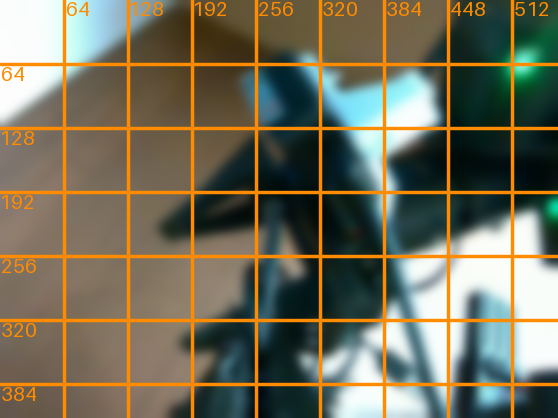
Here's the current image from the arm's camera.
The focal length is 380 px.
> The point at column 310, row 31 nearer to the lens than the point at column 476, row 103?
No
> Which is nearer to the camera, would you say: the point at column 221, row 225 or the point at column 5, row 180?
The point at column 221, row 225
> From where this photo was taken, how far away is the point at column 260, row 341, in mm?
80 millimetres
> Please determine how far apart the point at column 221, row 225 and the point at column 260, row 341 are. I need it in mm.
149 millimetres
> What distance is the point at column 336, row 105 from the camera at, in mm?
128 millimetres
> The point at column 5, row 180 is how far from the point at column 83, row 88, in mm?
207 millimetres
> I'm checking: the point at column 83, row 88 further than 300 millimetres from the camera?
Yes
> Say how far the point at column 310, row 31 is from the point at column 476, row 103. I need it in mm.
689 millimetres
